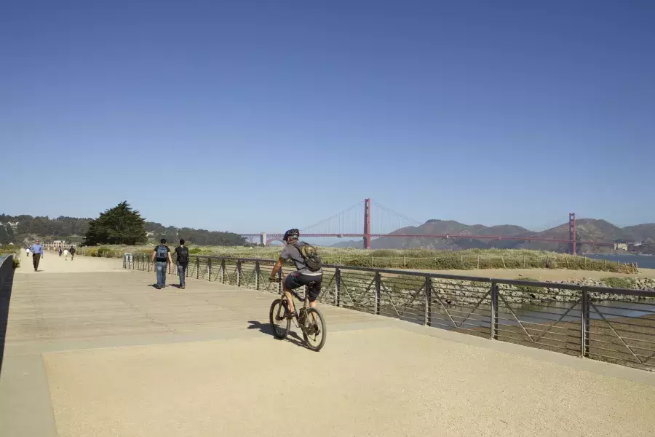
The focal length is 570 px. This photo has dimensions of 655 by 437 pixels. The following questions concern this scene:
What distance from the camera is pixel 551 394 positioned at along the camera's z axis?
5.87 metres

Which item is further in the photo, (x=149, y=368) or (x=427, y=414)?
(x=149, y=368)

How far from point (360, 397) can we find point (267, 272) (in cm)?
1393

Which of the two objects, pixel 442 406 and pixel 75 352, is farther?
pixel 75 352

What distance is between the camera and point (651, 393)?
19.2ft

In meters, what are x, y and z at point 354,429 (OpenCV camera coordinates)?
(0.22, 1.76, 4.74)

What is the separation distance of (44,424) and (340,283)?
9.33m

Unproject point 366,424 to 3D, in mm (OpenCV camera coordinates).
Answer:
(334, 1765, 4875)

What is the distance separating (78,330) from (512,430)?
775 cm

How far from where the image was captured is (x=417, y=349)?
8.22 metres

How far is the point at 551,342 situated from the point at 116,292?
12.7 meters

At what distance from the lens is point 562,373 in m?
6.78

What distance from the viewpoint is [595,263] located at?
65.6 meters

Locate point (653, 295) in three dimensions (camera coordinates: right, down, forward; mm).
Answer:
(4023, 946, 7000)

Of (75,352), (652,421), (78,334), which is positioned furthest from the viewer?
(78,334)

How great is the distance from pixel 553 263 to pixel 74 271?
1928 inches

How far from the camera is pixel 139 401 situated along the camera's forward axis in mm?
5527

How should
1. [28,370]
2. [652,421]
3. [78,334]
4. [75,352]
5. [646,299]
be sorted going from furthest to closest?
1. [646,299]
2. [78,334]
3. [75,352]
4. [28,370]
5. [652,421]

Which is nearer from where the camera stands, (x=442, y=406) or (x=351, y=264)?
(x=442, y=406)

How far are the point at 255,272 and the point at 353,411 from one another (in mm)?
14233

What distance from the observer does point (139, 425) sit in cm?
481

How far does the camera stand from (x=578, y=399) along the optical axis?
5.68m

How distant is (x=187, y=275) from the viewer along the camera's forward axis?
26641 millimetres
